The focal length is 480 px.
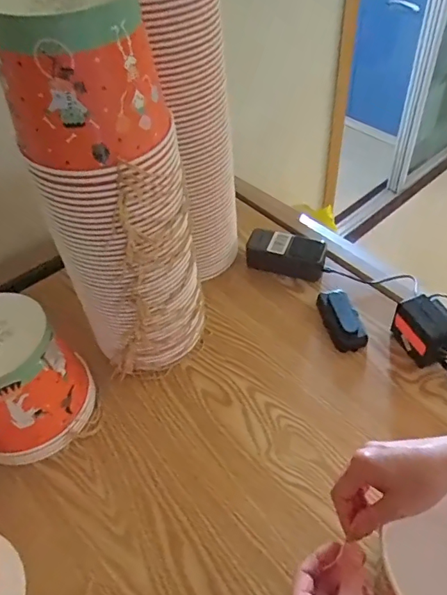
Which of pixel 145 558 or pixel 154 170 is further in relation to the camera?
pixel 145 558

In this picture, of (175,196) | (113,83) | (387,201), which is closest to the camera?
(113,83)

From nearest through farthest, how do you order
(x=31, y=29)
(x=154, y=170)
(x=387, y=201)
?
(x=31, y=29)
(x=154, y=170)
(x=387, y=201)

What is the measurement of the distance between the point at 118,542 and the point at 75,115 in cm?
45.5

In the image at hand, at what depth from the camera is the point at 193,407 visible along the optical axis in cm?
66.4

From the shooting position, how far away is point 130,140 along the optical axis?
0.46m

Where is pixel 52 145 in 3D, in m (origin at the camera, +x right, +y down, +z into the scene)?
(-0.157, -0.140, 0.450)

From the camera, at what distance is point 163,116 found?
48.3 cm

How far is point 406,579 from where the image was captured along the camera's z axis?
51.9 cm

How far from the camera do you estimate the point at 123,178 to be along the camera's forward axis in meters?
0.47

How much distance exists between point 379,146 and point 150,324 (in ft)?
7.38

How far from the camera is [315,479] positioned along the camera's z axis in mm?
592

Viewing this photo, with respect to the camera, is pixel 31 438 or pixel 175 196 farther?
pixel 31 438

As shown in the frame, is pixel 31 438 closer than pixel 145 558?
No

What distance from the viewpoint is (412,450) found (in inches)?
15.86

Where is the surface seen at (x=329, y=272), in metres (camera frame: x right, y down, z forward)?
(0.177, -0.042, 0.791)

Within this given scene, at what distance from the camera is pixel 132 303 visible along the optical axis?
0.59 meters

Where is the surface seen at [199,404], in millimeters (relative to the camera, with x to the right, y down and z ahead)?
(-32, 146, 666)

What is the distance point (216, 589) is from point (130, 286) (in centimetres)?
34.1

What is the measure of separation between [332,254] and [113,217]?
1.514 ft

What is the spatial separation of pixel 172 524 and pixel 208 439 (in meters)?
0.11

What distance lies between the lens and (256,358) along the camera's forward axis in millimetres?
713

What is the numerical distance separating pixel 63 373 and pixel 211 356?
0.21 metres
